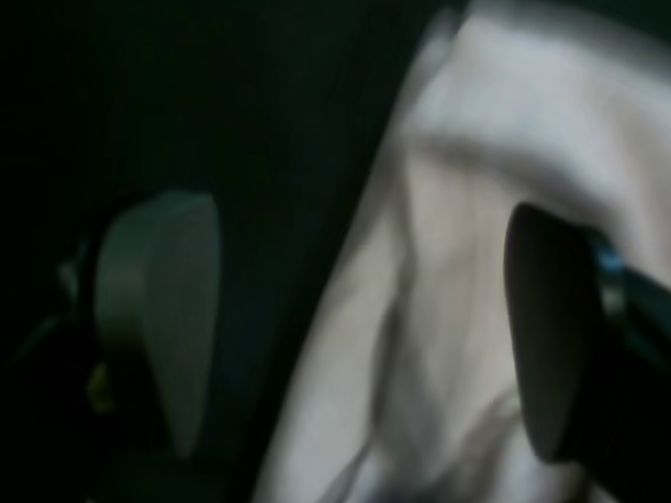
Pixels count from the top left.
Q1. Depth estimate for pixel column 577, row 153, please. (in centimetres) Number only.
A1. 19.1

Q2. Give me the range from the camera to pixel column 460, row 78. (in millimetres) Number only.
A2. 197

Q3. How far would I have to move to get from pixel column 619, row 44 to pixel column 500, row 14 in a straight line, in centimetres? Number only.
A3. 4.3

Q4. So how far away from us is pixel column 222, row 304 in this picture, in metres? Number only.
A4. 0.219

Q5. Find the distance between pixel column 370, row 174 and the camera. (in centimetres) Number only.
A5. 21.6

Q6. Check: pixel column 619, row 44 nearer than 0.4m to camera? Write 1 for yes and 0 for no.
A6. 1

